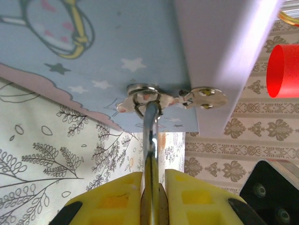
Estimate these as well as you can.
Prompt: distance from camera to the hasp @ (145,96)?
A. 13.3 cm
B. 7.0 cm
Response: B.

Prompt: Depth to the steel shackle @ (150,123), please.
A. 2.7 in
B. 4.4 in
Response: A.

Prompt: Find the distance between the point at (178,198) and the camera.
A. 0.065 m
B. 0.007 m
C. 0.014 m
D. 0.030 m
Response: A.

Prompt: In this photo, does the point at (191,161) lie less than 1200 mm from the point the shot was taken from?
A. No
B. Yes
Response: B.

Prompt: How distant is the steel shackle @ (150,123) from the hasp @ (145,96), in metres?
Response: 0.011 m

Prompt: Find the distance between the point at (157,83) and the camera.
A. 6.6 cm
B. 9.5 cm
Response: A.

